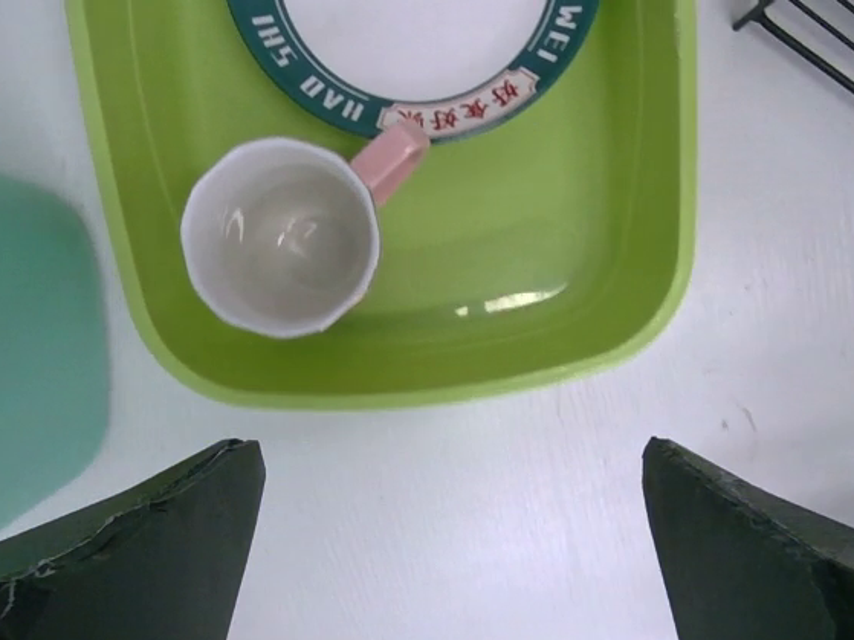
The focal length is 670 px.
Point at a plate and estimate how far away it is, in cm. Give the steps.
Pixel: (440, 64)
Edges: (265, 70), (562, 70)
Apparent span = 562 − 265 = 297 px
Actual span ≈ 15.3 cm
Depth = focal length × actual span / apparent span = 670 × 15.3 / 297 = 34.5 cm
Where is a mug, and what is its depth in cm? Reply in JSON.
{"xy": [278, 214], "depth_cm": 31.4}
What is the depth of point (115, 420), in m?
0.405
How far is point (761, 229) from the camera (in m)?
0.397
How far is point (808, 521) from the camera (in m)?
0.095
